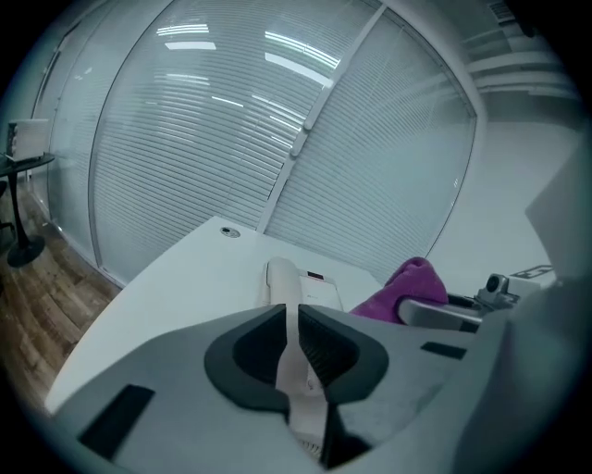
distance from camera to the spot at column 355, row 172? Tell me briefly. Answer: The spot at column 355, row 172 sits about 54.1 cm away.
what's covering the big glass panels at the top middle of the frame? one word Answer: Blinds
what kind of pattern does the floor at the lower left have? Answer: It has a brown wood-grain plank pattern.
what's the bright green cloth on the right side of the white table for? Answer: The cloth-like thing on the right is purple, not green, and I can't tell what it's for.
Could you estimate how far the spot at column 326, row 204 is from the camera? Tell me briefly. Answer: Around 57.5 cm.
